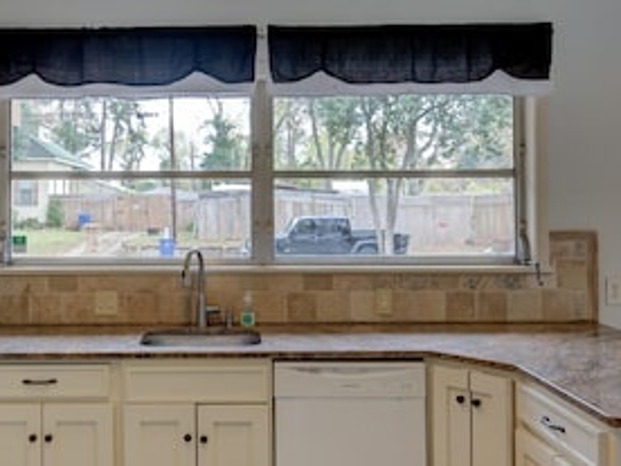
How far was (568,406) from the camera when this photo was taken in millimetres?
2379

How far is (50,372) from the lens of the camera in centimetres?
277

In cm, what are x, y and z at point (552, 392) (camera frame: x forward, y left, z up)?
(248, -75, -50)

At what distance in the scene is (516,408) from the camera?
2.75 meters

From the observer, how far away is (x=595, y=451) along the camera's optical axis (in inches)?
86.8

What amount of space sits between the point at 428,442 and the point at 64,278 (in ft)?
5.65

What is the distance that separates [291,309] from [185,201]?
2.33ft

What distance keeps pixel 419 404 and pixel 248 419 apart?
65 centimetres

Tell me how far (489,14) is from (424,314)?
141 cm

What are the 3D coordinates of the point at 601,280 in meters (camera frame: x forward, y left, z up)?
(3.61, -1.32, -0.21)

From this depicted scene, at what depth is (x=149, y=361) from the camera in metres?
2.81

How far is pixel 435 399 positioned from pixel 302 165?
48.6 inches

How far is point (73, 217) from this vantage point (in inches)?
135

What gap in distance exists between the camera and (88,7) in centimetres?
332

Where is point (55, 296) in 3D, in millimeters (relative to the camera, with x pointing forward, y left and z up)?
(3318, 1179, -289)

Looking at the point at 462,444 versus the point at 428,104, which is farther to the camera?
the point at 428,104

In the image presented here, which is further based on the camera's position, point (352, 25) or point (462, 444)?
point (352, 25)

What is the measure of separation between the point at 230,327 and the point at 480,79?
1.59 meters

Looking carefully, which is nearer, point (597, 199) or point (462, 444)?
point (462, 444)

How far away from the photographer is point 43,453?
2.77 meters

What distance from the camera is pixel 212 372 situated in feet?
9.33
